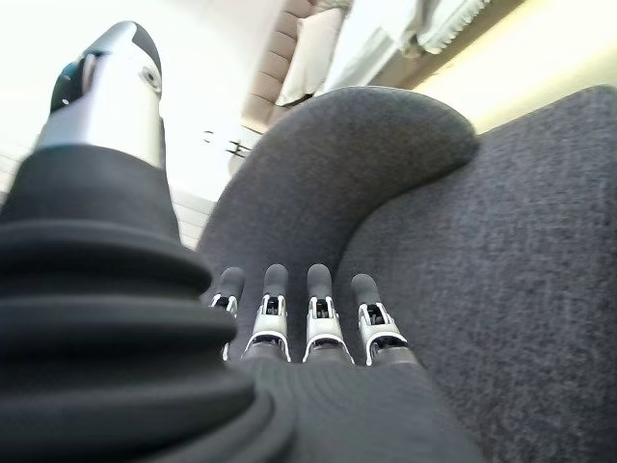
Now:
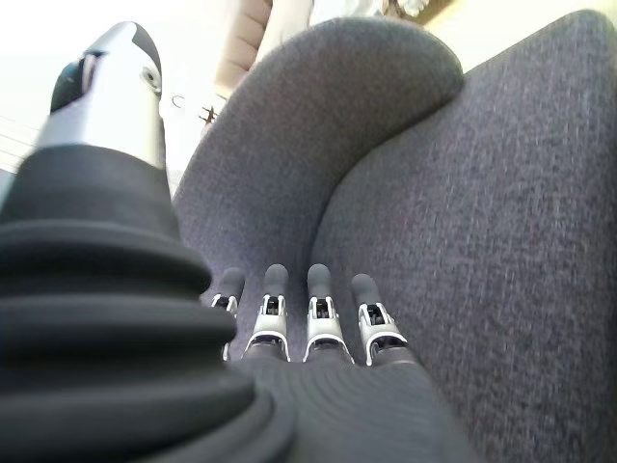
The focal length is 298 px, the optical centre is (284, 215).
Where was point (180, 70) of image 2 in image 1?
[210, 107]
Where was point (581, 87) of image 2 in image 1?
[596, 176]
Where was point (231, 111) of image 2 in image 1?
[251, 164]
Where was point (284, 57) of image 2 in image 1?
[300, 120]
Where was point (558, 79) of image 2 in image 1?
[572, 164]
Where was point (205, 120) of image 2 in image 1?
[232, 152]
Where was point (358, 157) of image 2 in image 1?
[374, 208]
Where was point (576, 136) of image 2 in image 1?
[589, 231]
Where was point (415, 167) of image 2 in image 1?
[429, 232]
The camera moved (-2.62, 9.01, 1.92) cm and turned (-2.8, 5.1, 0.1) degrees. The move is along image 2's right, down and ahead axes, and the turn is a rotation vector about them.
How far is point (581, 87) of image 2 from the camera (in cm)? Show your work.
In image 1: (596, 176)
Lens distortion: too large to triangulate
Depth ≈ 36.4 cm
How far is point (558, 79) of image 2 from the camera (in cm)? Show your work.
In image 1: (572, 164)
Lens distortion: too large to triangulate
Depth ≈ 38.8 cm
